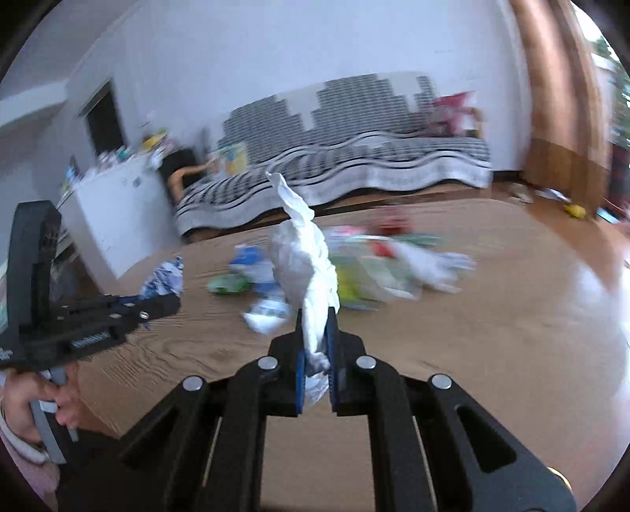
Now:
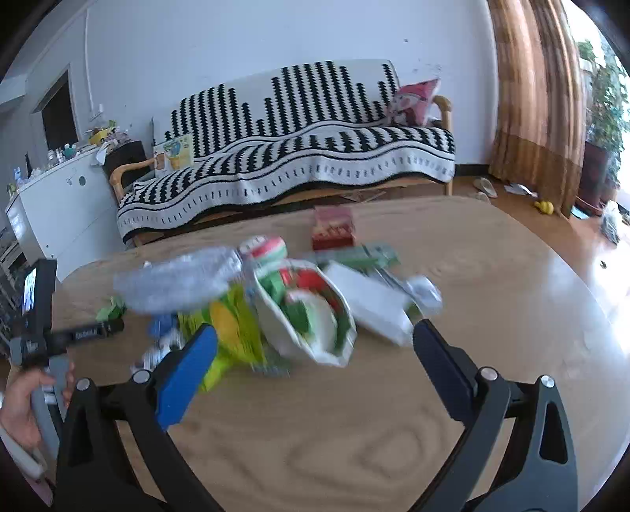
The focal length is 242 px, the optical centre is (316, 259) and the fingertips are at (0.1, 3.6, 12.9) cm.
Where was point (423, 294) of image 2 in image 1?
[461, 262]
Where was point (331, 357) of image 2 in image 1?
[406, 293]
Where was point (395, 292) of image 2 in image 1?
[443, 258]
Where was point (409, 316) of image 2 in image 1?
[454, 272]
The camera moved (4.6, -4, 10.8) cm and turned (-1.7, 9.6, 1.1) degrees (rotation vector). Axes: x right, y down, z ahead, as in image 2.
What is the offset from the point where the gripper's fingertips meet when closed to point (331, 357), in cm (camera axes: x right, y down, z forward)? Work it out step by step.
In image 1: (406, 293)
Lens distortion: small
Without the rotation = (406, 293) rotated by (1.7, -9.6, -1.1) degrees = (362, 283)
Disparity in y = 283 - 357 = -74 px
Pixels from centre = 283 - 259 = 24 px
Depth = (focal length × move down - pixels from centre × move ahead) / disparity = (242 × (-4) - 24 × 10.8) / (-74) = (-968 - 259.2) / (-74) = -1227.2 / (-74) = 16.6 cm
Right of the camera ≈ 1.1 cm
Down from the camera ≈ 7.2 cm
From the fingertips = (right, down, depth) - fingertips = (1.1, 7.2, 16.6) - (0.1, 3.6, 12.9) = (1.0, 3.6, 3.7) cm
If I closed now, would that point be between the fingertips? no
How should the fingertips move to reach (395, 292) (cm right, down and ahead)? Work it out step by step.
In image 1: (443, 258)
Lens distortion: noticeable, but triangulation still works here
Without the rotation = (443, 258) rotated by (1.7, -9.6, -1.1) degrees = (395, 249)
Disparity in y = 249 - 292 = -43 px
Pixels from centre = 249 - 259 = -10 px
Depth = (focal length × move down - pixels from centre × move ahead) / disparity = (242 × (-4) - (-10) × 10.8) / (-43) = (-968 - (-108)) / (-43) = -860 / (-43) = 20.0 cm
Right of the camera ≈ 6.8 cm
Down from the camera ≈ 2.9 cm
From the fingertips = (right, down, depth) - fingertips = (6.8, 2.9, 20.0) - (0.1, 3.6, 12.9) = (6.7, -0.7, 7.1) cm
If I closed now, would that point be between the fingertips? no
